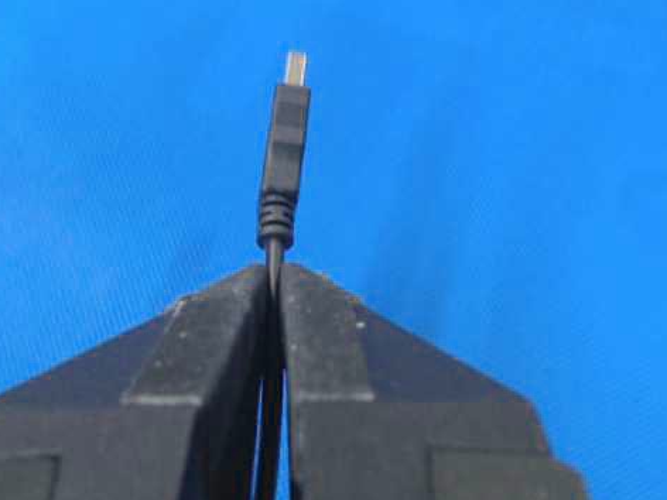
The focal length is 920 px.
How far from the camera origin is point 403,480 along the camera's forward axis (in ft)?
0.240

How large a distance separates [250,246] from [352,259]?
0.097 feet

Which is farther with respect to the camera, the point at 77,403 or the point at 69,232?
the point at 69,232

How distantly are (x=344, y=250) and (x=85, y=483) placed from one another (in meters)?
0.198

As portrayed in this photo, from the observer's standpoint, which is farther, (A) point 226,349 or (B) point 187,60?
(B) point 187,60

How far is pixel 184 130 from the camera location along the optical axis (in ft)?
0.929

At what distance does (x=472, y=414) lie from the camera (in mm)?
82

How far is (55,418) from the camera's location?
0.078 meters

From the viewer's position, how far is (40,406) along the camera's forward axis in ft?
0.264

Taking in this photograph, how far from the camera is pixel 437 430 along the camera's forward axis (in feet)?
0.262

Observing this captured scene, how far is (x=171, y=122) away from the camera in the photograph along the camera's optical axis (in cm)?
28.4

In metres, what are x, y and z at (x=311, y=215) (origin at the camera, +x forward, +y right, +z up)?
(0.272, -0.006, 0.010)

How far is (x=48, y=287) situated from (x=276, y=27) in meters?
0.116

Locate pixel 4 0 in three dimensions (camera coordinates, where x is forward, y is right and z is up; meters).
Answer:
(0.306, -0.111, 0.084)

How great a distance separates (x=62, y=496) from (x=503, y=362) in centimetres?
19.3

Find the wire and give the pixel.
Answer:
(286, 144)

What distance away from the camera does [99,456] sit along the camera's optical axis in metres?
0.074

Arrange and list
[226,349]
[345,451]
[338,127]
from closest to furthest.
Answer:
1. [345,451]
2. [226,349]
3. [338,127]
